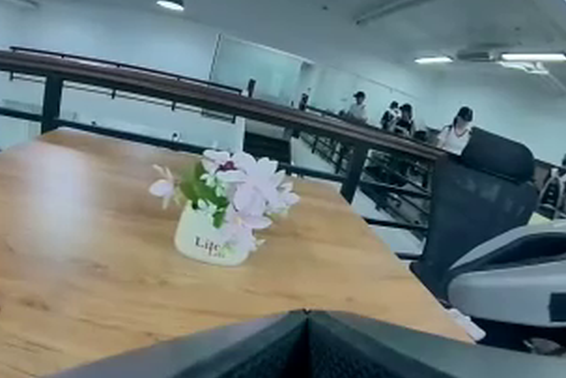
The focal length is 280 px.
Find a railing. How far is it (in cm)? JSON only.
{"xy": [368, 145], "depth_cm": 120.0}
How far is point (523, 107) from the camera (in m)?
4.38
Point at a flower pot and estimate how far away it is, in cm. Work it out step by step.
Location: (198, 242)
Edges: (177, 225), (246, 259)
Size in the image = √((246 - 177)² + (259 - 225)²) = 77 px
True size ≈ 12.3 cm
Distance from the camera = focal length · true size / size in the image = 280 · 12.3 / 77 = 44.7 cm
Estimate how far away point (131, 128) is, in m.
5.03
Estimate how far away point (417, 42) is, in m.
5.75
